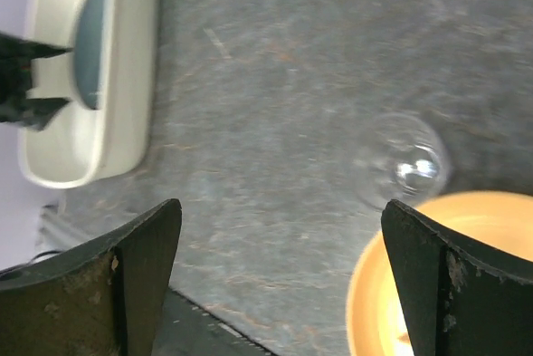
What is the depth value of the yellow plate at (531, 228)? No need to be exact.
9 in

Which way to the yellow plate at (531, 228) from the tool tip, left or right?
Right

